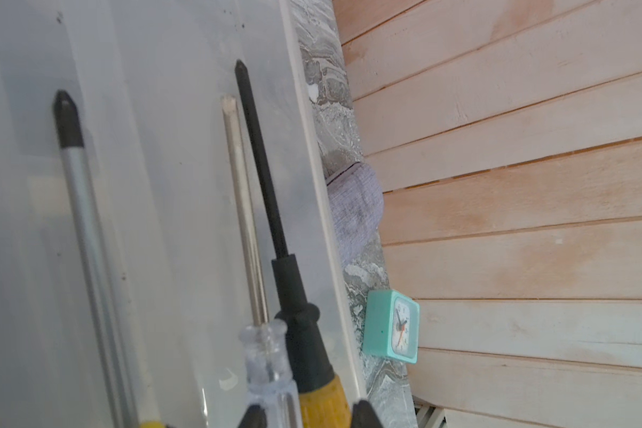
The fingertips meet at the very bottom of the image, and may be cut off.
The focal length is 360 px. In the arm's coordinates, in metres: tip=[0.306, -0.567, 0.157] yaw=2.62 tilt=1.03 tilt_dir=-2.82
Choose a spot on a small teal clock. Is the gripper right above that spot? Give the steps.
Small teal clock: at (390, 311)
Going straight down, the gripper lands at: (273, 418)
Error right in the picture ≈ 0.252 m
Error up in the picture ≈ 0.025 m
Picture right, in the arm's axes = (cos(yaw), sin(yaw)) = (cos(2.62), sin(2.62)) = (-0.867, 0.498)
Picture up, in the arm's axes = (-sin(yaw), cos(yaw)) = (-0.498, -0.867)
Move = error right × picture right + error up × picture up = 0.252 × (-0.867, 0.498) + 0.025 × (-0.498, -0.867) = (-0.231, 0.104) m
Target = tip + move = (0.306, -0.567) + (-0.231, 0.104) = (0.075, -0.463) m
Distance to move = √((-0.231)² + 0.104²) = 0.253 m
Lined up (within 0.02 m)? 0.253 ≥ 0.02, so no
